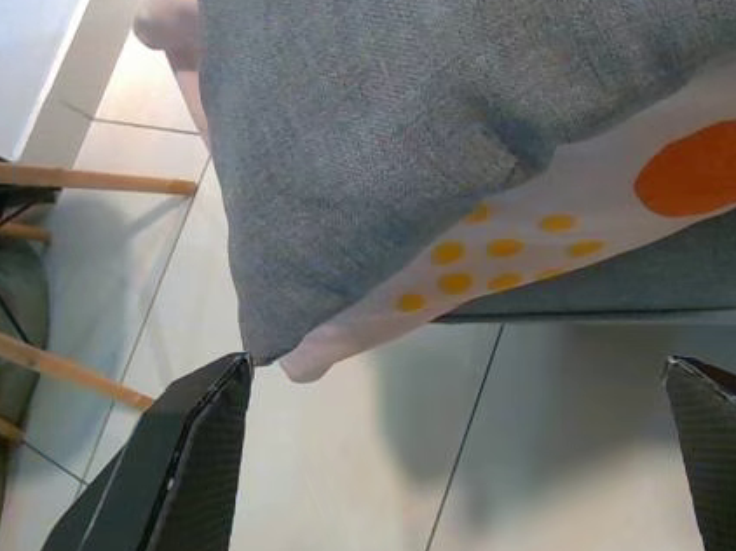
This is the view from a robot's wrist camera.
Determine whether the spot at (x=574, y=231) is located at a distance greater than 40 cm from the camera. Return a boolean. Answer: false
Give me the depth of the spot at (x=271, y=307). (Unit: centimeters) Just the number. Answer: 21.4
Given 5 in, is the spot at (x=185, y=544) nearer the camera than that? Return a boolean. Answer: true
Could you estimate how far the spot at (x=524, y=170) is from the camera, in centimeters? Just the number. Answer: 18.7
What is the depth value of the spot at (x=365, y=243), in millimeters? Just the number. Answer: 191
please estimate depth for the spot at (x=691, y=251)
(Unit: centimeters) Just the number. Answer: 32.0
